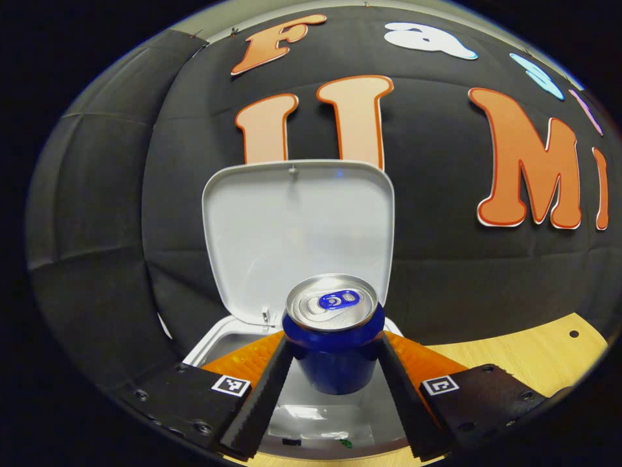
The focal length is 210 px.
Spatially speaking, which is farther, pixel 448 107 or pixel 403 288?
pixel 403 288

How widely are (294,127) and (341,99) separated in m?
0.094

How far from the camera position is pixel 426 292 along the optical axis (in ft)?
1.035

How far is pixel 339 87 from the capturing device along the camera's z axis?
244 mm

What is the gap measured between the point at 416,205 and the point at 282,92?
32.2cm

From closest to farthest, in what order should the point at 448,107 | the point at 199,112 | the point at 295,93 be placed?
the point at 448,107, the point at 295,93, the point at 199,112

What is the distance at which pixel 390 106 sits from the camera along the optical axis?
24.0 centimetres

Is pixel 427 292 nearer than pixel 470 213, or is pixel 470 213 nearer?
pixel 470 213

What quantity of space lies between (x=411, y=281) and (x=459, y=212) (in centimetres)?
15.4

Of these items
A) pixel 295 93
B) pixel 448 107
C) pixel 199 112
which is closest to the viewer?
pixel 448 107

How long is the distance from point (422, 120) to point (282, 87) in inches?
9.85

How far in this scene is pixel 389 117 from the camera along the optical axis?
0.811 ft

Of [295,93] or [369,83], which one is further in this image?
[295,93]

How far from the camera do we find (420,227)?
0.282 m

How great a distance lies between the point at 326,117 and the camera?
284 millimetres

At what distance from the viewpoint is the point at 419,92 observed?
0.701 ft

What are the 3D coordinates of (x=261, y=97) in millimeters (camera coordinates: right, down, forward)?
(-102, -286, 301)

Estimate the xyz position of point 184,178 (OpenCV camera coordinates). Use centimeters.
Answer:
(-28.4, -13.8, 38.3)

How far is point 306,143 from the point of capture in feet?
1.004

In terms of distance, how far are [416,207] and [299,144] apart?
217 mm

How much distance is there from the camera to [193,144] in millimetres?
363

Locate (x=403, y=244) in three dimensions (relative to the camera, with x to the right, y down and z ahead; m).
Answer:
(0.143, 0.019, 0.296)

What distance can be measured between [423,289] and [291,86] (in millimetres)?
477
